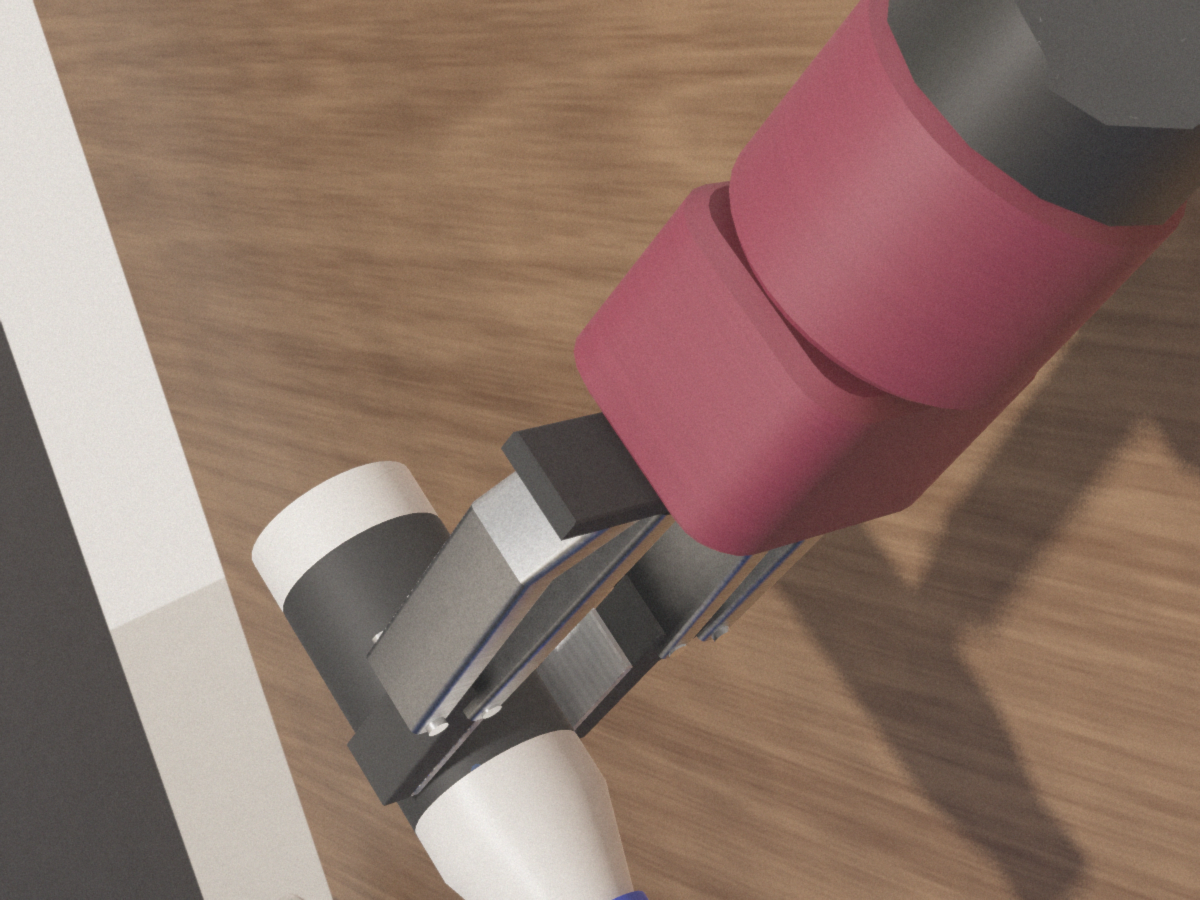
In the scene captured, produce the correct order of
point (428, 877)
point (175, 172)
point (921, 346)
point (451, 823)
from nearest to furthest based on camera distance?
point (921, 346) → point (451, 823) → point (175, 172) → point (428, 877)

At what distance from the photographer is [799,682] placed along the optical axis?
2.656ft

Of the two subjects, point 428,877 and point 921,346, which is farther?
point 428,877

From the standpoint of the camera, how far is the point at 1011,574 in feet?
2.291

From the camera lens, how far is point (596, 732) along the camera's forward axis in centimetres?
93.9

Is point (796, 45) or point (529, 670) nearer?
point (529, 670)

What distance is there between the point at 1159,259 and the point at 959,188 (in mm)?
172

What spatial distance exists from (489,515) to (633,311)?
0.159 feet

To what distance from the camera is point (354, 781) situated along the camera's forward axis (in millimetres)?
1154

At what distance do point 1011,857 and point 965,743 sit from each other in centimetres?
3.5

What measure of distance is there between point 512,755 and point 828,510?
0.368ft

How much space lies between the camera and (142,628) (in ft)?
14.838

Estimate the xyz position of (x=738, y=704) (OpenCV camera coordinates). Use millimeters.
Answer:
(44, 80, 846)

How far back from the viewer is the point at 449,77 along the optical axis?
843 millimetres

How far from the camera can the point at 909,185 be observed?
0.450 m

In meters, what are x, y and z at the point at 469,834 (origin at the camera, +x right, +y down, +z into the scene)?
(-0.028, 0.083, 0.579)

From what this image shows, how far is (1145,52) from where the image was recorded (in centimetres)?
41.0

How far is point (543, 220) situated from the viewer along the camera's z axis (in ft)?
2.719

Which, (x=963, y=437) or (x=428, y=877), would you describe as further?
(x=428, y=877)

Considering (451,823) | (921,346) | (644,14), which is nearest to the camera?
(921,346)

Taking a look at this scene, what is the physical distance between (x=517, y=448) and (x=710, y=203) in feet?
0.189

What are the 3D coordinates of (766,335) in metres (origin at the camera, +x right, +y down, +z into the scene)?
(0.030, -0.020, 0.476)

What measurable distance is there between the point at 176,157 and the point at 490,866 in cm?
53.2
